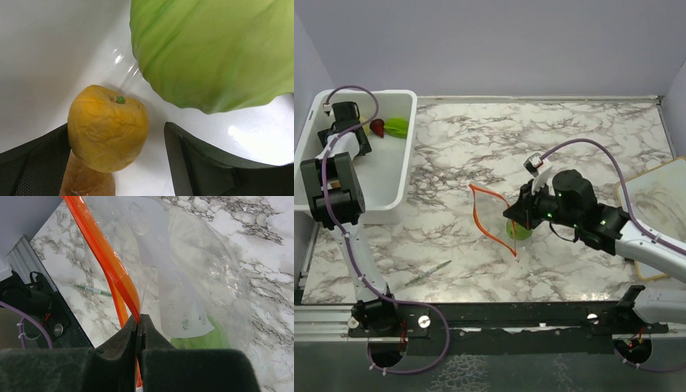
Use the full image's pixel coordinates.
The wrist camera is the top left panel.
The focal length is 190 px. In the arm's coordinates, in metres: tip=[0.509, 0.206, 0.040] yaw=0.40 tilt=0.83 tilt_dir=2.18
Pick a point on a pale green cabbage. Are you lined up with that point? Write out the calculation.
Pale green cabbage: pixel (218, 49)
Where the gripper would land if it went straight down: (118, 126)
Error right in the image ≈ 0.056 m
Error up in the image ≈ 0.045 m
Image right, in the arm's axes = (cos(yaw), sin(yaw)) = (cos(0.40), sin(0.40)) = (0.921, 0.389)
Image up, in the arm's axes = (-sin(yaw), cos(yaw)) = (-0.389, 0.921)
Move = error right × image right + error up × image up = 0.056 × (0.921, 0.389) + 0.045 × (-0.389, 0.921) = (0.034, 0.063) m
Goal = tip + move = (0.509, 0.206) + (0.034, 0.063) = (0.543, 0.269) m
Distance to move = √(0.034² + 0.063²) = 0.072 m
Lined up (within 0.02 m)? 0.072 ≥ 0.02, so no
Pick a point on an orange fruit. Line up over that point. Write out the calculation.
Orange fruit: pixel (107, 129)
Where the gripper would land if it went straight down: (118, 126)
Error right in the image ≈ 0.002 m
Error up in the image ≈ 0.006 m
Image right, in the arm's axes = (cos(yaw), sin(yaw)) = (cos(0.40), sin(0.40)) = (0.921, 0.389)
Image up, in the arm's axes = (-sin(yaw), cos(yaw)) = (-0.389, 0.921)
Move = error right × image right + error up × image up = 0.002 × (0.921, 0.389) + 0.006 × (-0.389, 0.921) = (0.000, 0.006) m
Goal = tip + move = (0.509, 0.206) + (0.000, 0.006) = (0.509, 0.212) m
Distance to move = √(0.000² + 0.006²) = 0.006 m
Lined up before moving (within 0.02 m)? 0.006 < 0.02, so yes
